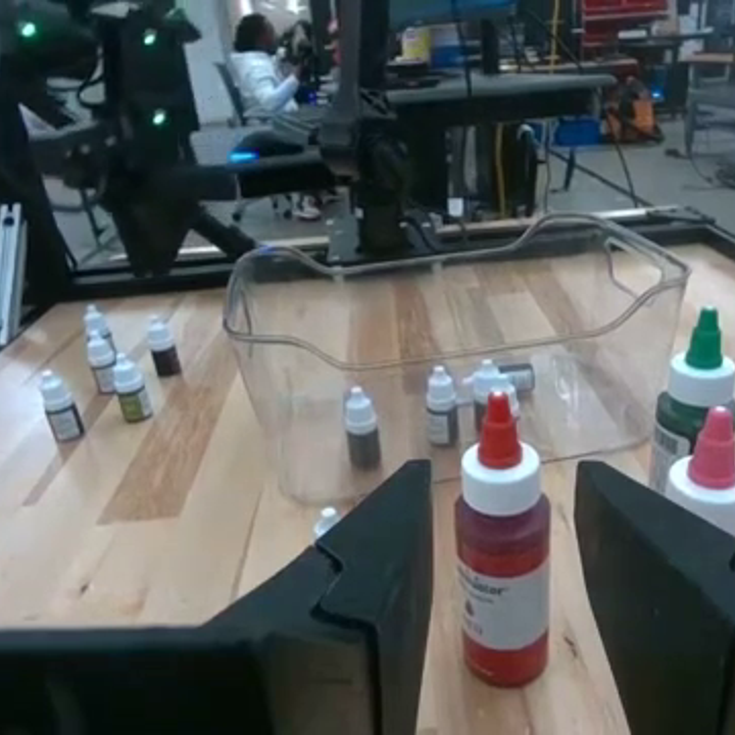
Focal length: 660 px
Input: Which side edge of the image is the cap at (x=713, y=466) not close to, right or left?
Output: left
Input: Which sideways nudge to the cap at (x=713, y=466) is the risky one with the red-capped bottle at (x=505, y=513) nearby, right or left from the camera's view?
Output: left
